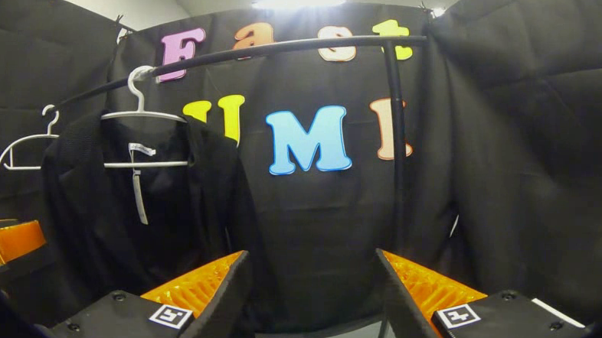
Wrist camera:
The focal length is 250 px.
Comparing how far the spot at <492, 267> and the spot at <355, 259> are from the camera, the farther is the spot at <355, 259>.
Comparing how far the spot at <230, 117> and the spot at <472, 103> are from the camera, the farther is the spot at <230, 117>.
The image puts the spot at <294, 29> at a depth of 0.969 meters.
The spot at <340, 313> appears at a camera distance of 1.075 meters.
In this image, the depth of the spot at <426, 125> is roughly 0.938 meters.
Measured in 3D, the distance from the spot at <472, 103> to the spot at <426, 125> is 0.243 meters.
